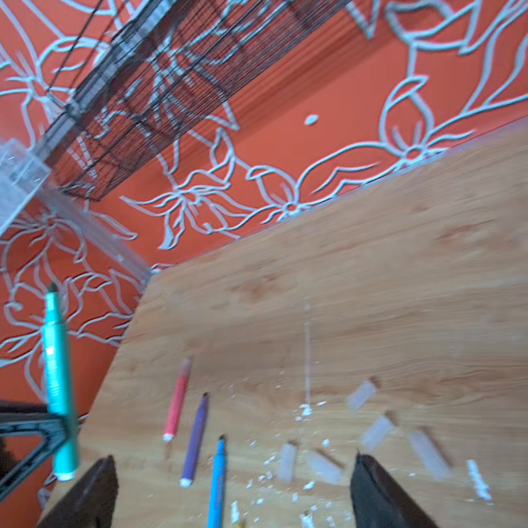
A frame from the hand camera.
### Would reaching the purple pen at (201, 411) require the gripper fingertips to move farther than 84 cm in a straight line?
Nope

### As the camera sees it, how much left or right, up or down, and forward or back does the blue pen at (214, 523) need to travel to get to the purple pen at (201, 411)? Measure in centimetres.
Left 2.7 cm, up 8.1 cm, forward 12.0 cm

